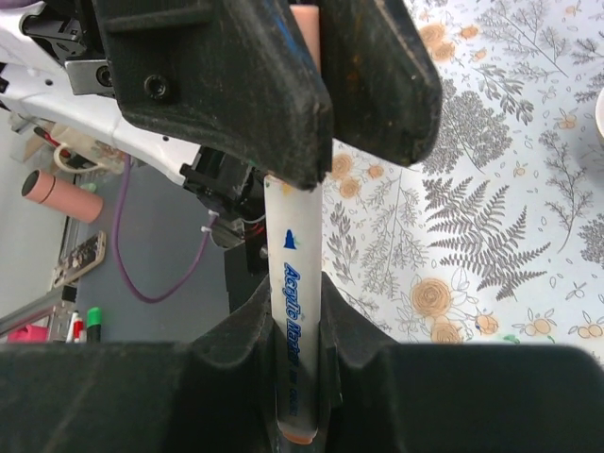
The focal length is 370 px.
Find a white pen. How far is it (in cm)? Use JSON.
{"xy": [294, 236], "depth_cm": 8.1}
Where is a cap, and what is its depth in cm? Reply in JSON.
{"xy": [92, 320], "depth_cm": 64.0}
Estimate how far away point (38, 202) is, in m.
0.72
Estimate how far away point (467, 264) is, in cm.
37.1
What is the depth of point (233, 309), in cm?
50.6
